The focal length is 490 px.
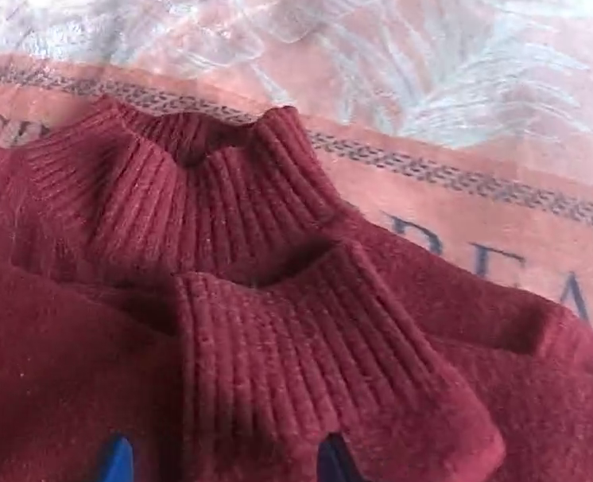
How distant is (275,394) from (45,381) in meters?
0.092

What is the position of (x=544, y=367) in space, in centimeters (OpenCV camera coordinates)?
(9.1, 4.1, 15.6)

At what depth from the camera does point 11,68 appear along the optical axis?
289 mm

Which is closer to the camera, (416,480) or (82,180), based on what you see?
(416,480)

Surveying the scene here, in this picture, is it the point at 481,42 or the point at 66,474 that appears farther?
the point at 481,42

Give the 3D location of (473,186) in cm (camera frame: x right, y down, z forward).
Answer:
(8.6, -2.9, 22.6)

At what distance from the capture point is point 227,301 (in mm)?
163

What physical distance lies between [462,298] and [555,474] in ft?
0.245

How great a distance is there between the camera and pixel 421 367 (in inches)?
5.62

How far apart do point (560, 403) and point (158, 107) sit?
237 mm

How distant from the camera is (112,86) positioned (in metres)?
0.267

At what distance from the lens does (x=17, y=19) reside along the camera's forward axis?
322 mm

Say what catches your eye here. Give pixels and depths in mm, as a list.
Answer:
- ribbed-cuff sleeve (303, 411): 137 mm

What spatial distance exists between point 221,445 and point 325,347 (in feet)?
0.146

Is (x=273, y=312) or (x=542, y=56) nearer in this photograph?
(x=273, y=312)

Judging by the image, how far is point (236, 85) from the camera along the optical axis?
0.264 meters

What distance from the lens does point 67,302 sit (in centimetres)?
17.8

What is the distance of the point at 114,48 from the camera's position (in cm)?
28.6
